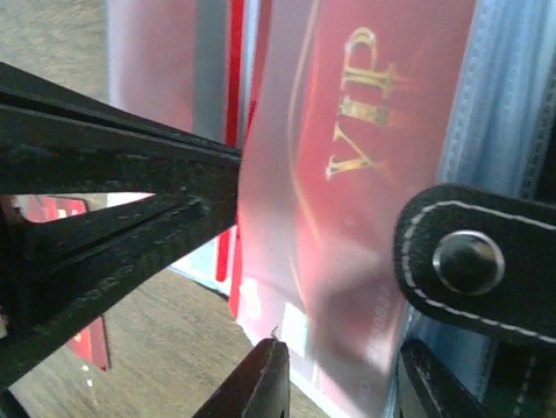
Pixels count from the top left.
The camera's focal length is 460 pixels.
<question>If one sentence says the metal snap is not left of centre and another says the metal snap is not right of centre, which sentence is correct, the second or the first? Format: JSON</question>
<answer>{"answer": "the first"}</answer>
<question>A horizontal scan of the image sees the VIP card @ column 360, row 155 before the metal snap. At which edge, left or right, does the scan finish? Format: JSON</question>
<answer>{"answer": "right"}</answer>
